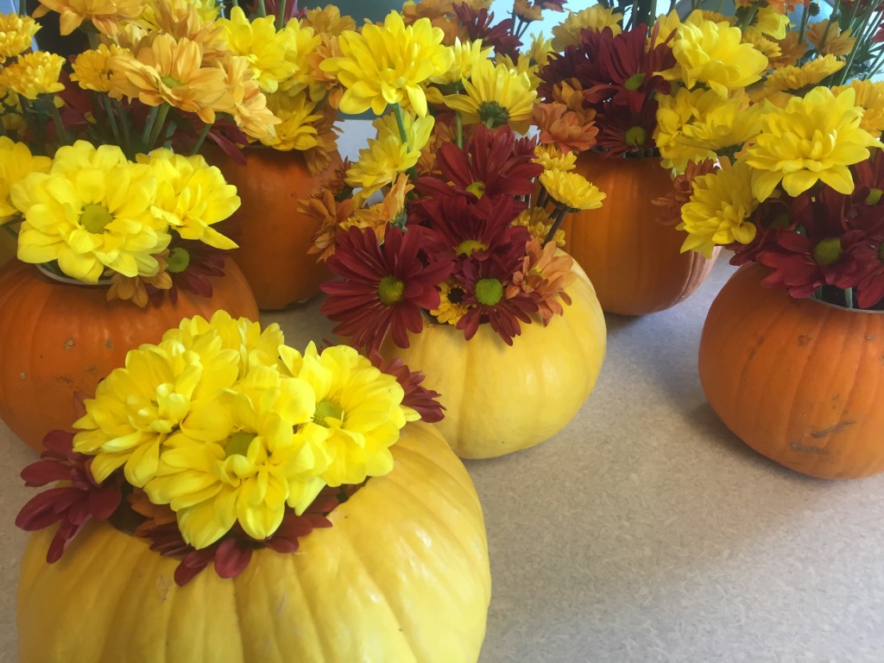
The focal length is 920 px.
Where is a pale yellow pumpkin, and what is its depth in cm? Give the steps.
Position in the image: (511, 375)
Edge pixels: (440, 400), (604, 342)
Span in the image = √((604 − 440)² + (400 − 342)²) = 174 px
True span ≈ 9.9 cm
Distance from the camera = focal length × true span / span in the image = 920 × 9.9 / 174 = 52.3 cm
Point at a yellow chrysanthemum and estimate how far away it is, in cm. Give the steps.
Position in the image: (243, 457)
Edge pixels: (178, 520), (314, 393)
Span in the image = √((314 − 178)² + (520 − 393)²) = 186 px
True span ≈ 6.8 cm
Distance from the camera = focal length × true span / span in the image = 920 × 6.8 / 186 = 33.6 cm
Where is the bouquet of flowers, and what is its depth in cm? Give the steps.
Position in the image: (224, 442)
Edge pixels: (23, 509), (433, 393)
Span in the image = √((433 − 23)² + (509 − 393)²) = 426 px
True span ≈ 16.2 cm
Distance from the camera = focal length × true span / span in the image = 920 × 16.2 / 426 = 35.0 cm
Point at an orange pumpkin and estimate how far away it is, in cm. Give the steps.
Position in the image: (631, 238)
Edge pixels: (592, 152), (658, 309)
Span in the image = √((658 − 592)² + (309 − 152)²) = 170 px
True span ≈ 12.0 cm
Distance from the camera = focal length × true span / span in the image = 920 × 12.0 / 170 = 64.9 cm
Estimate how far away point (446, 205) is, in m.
0.49
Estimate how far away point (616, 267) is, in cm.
65.4
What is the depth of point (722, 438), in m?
0.59
